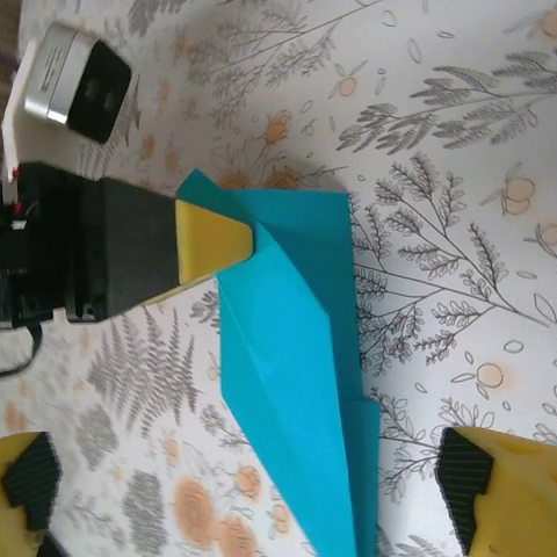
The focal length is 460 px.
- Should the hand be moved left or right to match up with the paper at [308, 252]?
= right
